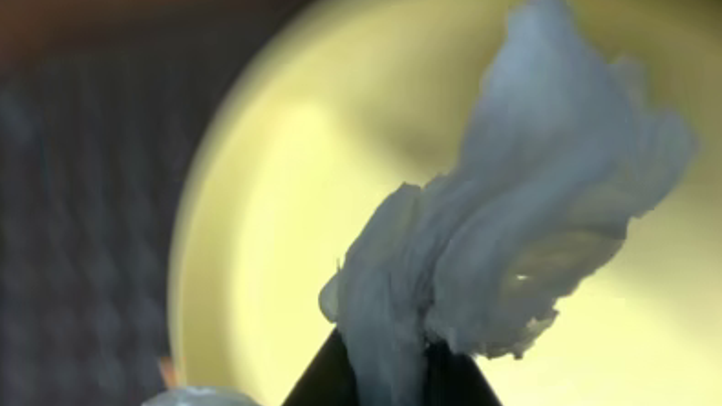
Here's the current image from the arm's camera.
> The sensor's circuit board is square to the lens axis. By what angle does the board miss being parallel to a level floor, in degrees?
about 18°
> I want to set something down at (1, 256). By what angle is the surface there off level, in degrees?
about 2°
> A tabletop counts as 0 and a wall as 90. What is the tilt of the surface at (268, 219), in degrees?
about 16°
